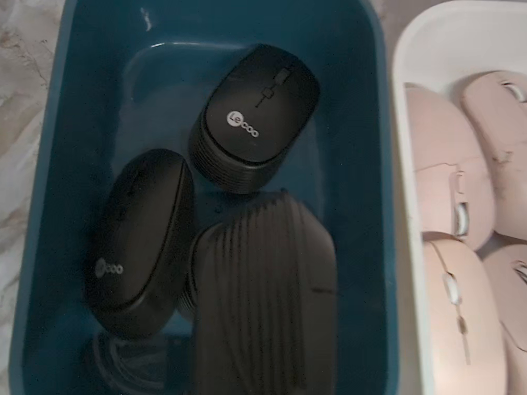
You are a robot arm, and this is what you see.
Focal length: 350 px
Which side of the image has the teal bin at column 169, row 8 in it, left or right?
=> Left.
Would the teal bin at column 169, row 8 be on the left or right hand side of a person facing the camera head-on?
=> Right.
